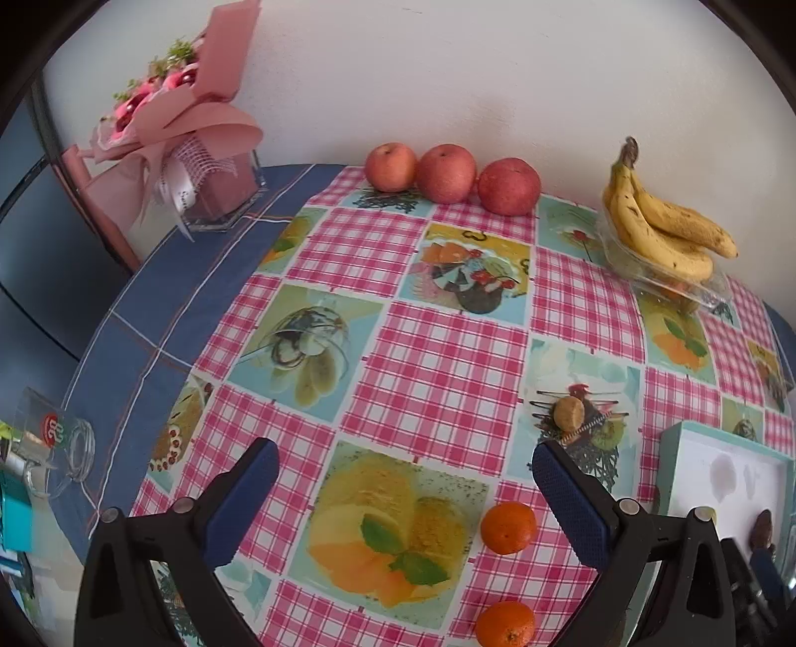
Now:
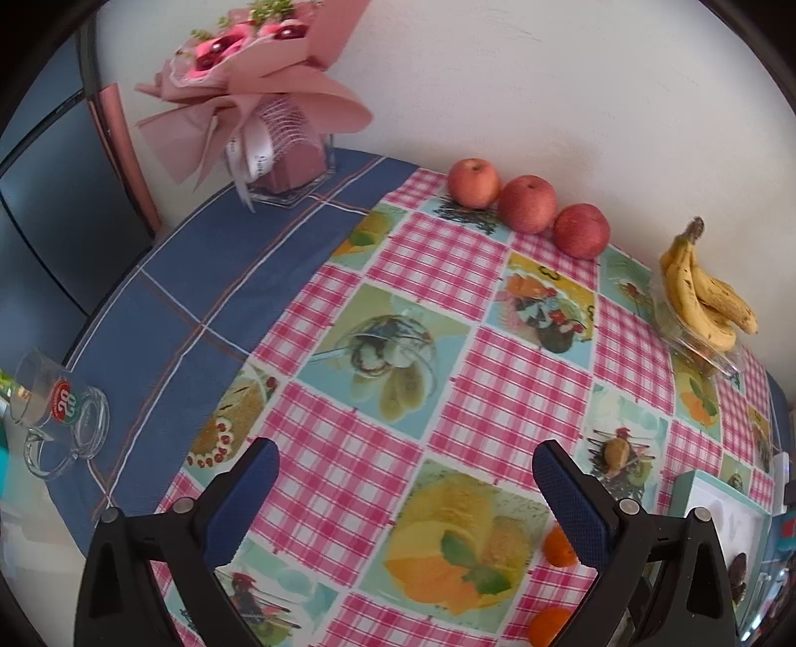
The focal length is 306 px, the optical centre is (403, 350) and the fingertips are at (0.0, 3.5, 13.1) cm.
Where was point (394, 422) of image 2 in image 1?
[308, 408]
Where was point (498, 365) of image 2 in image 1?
[413, 336]
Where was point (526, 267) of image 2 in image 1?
[446, 234]
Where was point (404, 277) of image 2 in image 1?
[320, 271]
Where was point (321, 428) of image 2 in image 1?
[246, 422]
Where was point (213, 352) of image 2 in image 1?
[166, 370]
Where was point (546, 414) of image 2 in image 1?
[473, 380]
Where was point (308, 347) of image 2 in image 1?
[237, 351]
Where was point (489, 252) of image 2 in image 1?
[406, 229]
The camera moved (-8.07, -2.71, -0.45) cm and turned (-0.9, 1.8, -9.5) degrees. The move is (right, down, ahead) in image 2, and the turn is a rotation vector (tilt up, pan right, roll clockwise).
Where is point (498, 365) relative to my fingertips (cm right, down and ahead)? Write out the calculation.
Match in image 1: (413, 336)
Lens distortion: small
With the camera's turn undone = (413, 336) rotated by (0.9, -1.8, 9.5) degrees = (406, 332)
Parallax in x = 406 - 498 = -92 px
Pixels from centre = 406 - 403 = 3 px
Depth = (focal length · move right - pixels from centre · move ahead) / parallax = (306 · (-8.07) - 3 · (-0.45)) / (-92) = (-2469.42 - (-1.35)) / (-92) = -2468.07 / (-92) = 26.8 cm
Right of the camera ≈ 8.7 cm
Down from the camera ≈ 1.3 cm
Offset = (right, down, depth) - fingertips = (8.7, 1.3, 26.8) - (0.0, 3.5, 13.1) = (8.7, -2.2, 13.7) cm
Between the fingers? no
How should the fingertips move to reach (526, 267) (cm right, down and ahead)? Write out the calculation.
Match in image 1: (446, 234)
Lens distortion: too large to triangulate
Estimated depth ≈ 31.4 cm
Right of the camera ≈ 13.8 cm
Down from the camera ≈ -9.4 cm
Offset = (right, down, depth) - fingertips = (13.8, -9.4, 31.4) - (0.0, 3.5, 13.1) = (13.8, -12.9, 18.3) cm
Between the fingers? no
